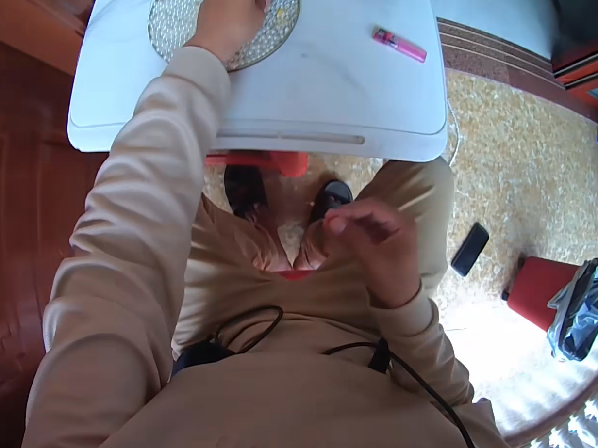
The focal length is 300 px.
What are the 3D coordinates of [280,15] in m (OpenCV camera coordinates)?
(-0.018, -0.299, 0.352)

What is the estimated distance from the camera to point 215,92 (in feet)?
0.88

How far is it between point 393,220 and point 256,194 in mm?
593

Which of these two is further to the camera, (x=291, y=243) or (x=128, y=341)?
(x=291, y=243)

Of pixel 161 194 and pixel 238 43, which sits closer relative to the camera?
pixel 161 194

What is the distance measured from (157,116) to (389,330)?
1.038ft

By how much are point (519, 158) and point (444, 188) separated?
76.1cm

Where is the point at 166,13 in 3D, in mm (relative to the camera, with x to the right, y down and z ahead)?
(-194, -321, 334)

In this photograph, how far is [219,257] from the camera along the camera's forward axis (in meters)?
0.48

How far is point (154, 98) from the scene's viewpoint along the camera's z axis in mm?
237

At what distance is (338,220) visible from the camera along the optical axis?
0.28 m

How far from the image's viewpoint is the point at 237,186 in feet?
2.62

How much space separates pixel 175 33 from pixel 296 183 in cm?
57.0

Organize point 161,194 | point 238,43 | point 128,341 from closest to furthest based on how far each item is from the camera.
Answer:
point 128,341
point 161,194
point 238,43

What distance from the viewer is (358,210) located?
0.919 feet

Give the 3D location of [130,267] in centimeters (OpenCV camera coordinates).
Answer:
(-12.9, 3.5, 20.2)

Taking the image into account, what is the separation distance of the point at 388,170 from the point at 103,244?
45.0cm

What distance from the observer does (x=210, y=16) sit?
9.84 inches

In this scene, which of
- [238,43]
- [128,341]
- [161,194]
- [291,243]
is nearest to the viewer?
[128,341]

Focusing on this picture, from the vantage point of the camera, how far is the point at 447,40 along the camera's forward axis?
0.83m

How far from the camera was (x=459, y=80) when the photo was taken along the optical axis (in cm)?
84.4

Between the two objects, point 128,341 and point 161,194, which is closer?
point 128,341

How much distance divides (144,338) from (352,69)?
1.294 ft
